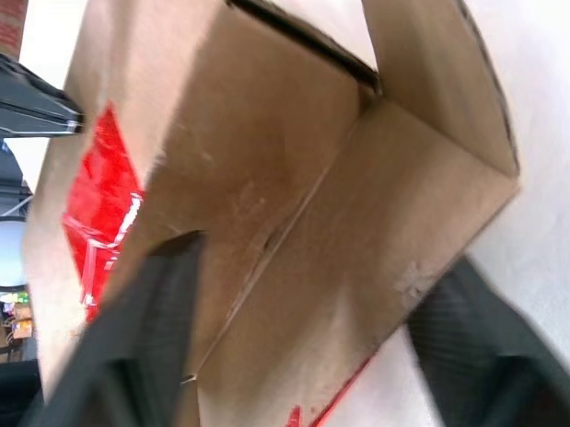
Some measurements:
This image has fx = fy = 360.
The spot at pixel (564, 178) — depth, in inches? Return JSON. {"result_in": 3.2}
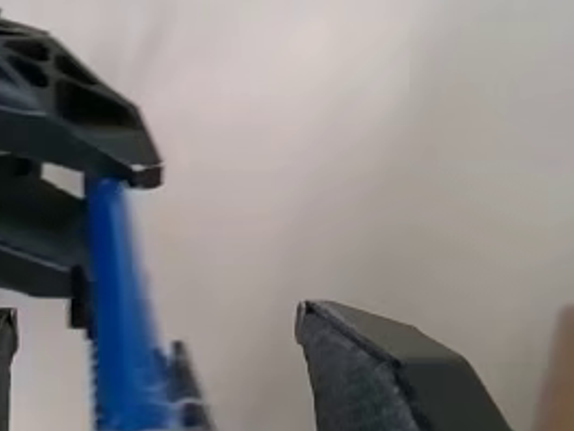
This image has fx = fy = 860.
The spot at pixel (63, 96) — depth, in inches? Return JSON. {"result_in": 5.5}
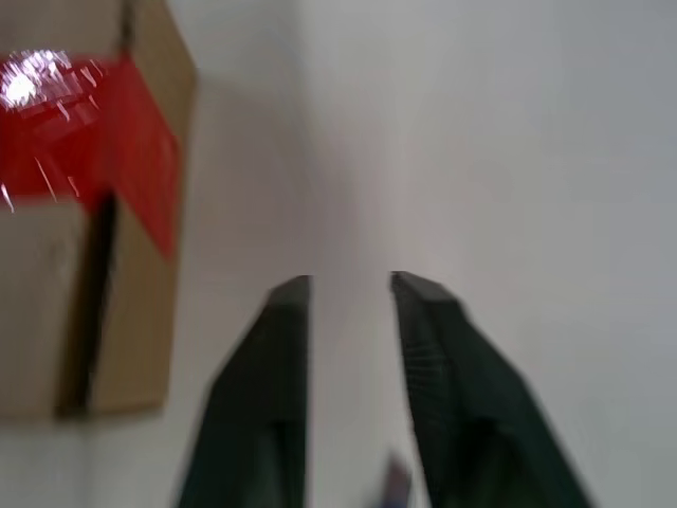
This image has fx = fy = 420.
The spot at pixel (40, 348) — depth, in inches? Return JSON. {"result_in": 3.9}
